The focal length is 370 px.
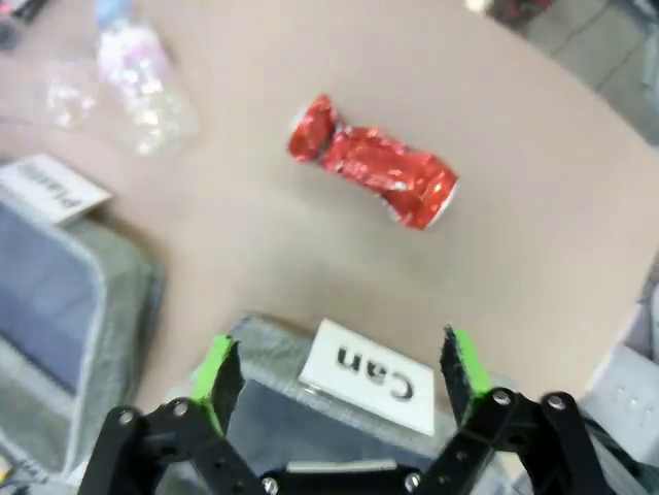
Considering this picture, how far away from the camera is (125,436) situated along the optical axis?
0.081m

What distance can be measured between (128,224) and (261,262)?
135 millimetres

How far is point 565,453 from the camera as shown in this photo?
70 mm

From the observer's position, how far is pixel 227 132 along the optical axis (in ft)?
0.984

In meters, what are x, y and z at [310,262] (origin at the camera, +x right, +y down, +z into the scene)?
(-0.017, 0.006, 0.311)

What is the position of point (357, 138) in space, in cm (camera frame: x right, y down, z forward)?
(2.0, -8.3, 25.7)

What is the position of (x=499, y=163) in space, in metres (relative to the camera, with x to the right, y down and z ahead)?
(0.145, -0.078, 0.292)

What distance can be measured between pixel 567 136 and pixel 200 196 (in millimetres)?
338

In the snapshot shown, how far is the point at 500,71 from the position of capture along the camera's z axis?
281 millimetres

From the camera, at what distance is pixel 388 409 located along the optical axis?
9.69 inches

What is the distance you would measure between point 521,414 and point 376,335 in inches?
8.89

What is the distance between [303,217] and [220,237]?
74 mm

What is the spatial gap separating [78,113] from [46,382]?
11.63 inches

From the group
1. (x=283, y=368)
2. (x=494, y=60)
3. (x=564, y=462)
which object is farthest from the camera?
(x=494, y=60)

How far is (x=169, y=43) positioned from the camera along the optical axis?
0.956 ft

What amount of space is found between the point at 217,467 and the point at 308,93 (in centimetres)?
28.6

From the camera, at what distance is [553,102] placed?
0.281 metres

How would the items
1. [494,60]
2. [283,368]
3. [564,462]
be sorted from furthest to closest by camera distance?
[494,60] → [283,368] → [564,462]

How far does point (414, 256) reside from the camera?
0.306m

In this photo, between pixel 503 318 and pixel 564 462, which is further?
pixel 503 318

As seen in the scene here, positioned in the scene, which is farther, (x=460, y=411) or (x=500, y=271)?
(x=500, y=271)

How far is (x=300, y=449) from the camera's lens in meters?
0.331
